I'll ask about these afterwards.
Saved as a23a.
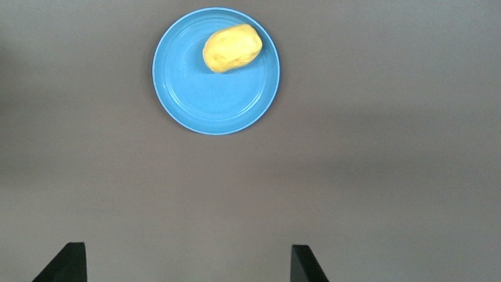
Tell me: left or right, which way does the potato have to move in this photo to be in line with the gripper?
Left

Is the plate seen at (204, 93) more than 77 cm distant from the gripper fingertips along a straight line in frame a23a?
No

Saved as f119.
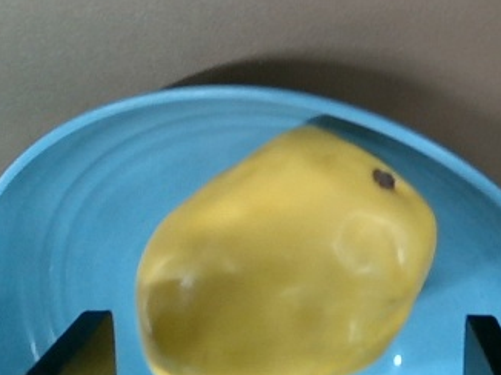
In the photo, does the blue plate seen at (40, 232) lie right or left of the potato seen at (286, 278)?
Left

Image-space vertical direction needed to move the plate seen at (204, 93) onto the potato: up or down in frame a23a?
Up

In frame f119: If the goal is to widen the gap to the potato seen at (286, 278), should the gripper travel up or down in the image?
Down

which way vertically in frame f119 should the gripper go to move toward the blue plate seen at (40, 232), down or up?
Up

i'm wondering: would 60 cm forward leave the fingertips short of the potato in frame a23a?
No

